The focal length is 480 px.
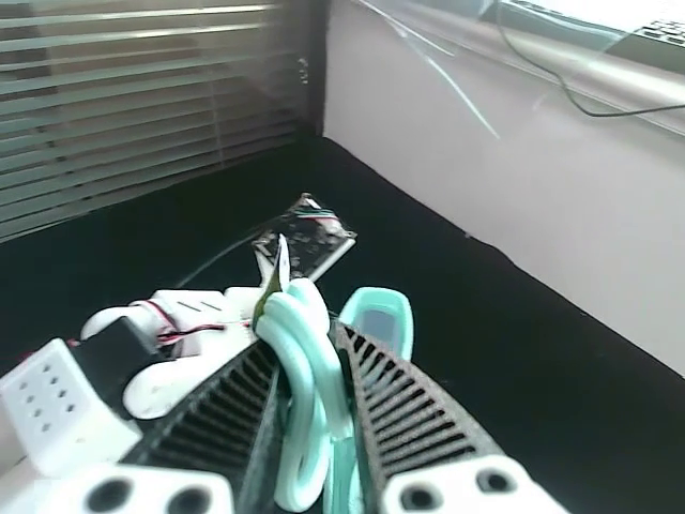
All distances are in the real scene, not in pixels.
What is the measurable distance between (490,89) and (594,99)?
0.362 ft

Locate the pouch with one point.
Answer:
[376, 317]

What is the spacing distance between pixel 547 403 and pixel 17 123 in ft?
2.166

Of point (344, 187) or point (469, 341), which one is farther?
point (344, 187)

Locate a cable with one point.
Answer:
[591,114]

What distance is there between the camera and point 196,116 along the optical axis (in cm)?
68.8

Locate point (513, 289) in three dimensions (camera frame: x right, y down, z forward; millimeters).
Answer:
(221, 51, 622)

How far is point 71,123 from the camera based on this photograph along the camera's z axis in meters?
0.598

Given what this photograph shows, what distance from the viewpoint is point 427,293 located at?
61.0 centimetres

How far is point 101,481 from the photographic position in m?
0.074

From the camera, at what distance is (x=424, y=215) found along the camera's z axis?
2.428 feet

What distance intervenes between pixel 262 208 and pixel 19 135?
0.309m

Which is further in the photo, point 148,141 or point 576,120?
point 148,141

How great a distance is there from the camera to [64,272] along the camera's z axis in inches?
23.36

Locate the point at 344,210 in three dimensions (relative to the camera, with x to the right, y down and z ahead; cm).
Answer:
(0.7, -6.0, 73.7)

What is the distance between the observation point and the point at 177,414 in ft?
0.303

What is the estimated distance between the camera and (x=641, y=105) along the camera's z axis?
0.424 m

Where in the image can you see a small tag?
[276,273]

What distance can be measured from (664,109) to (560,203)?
14.0cm
